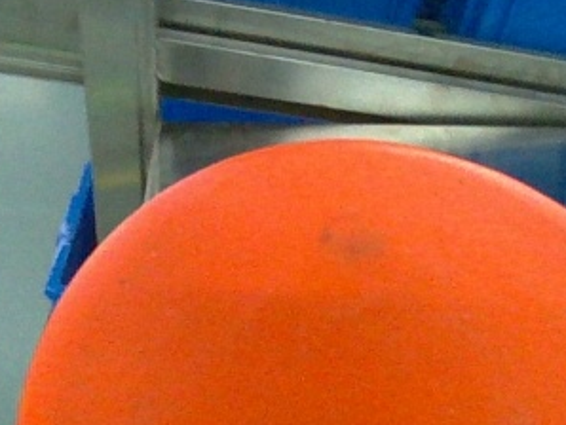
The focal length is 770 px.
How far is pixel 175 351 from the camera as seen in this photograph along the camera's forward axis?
0.066 meters

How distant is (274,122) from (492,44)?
0.230 meters

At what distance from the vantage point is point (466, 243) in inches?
2.83

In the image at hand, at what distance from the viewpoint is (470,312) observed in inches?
2.65

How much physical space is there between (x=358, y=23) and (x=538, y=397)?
0.710 m

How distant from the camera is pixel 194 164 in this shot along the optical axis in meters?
0.622

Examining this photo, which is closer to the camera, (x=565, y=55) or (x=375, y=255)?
(x=375, y=255)

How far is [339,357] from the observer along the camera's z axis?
65 millimetres

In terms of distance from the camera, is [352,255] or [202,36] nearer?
[352,255]

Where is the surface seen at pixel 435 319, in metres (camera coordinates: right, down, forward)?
(0.013, 0.009, 0.067)

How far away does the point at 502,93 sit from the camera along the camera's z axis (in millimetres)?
753

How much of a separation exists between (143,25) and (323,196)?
619mm

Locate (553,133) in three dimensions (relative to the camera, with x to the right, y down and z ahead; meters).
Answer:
(0.252, -0.074, 0.738)

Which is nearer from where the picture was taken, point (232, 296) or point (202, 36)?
point (232, 296)

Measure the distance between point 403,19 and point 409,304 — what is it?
0.795 metres

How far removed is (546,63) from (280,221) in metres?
0.755

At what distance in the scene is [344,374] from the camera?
64mm

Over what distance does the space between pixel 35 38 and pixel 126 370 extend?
2.269 feet

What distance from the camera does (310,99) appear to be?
730 mm

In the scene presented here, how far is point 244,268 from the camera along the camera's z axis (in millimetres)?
70

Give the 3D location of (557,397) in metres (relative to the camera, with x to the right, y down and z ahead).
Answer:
(0.023, 0.015, 0.065)
